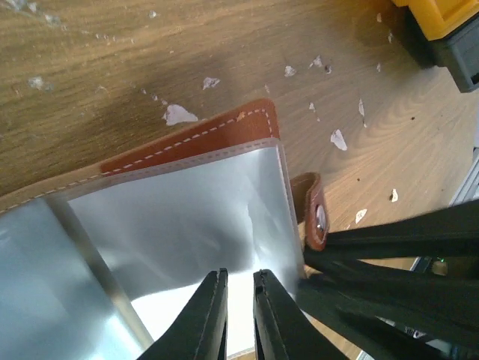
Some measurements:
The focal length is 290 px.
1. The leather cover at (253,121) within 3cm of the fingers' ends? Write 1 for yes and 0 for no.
0
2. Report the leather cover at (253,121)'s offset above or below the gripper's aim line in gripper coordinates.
up: 4.9cm
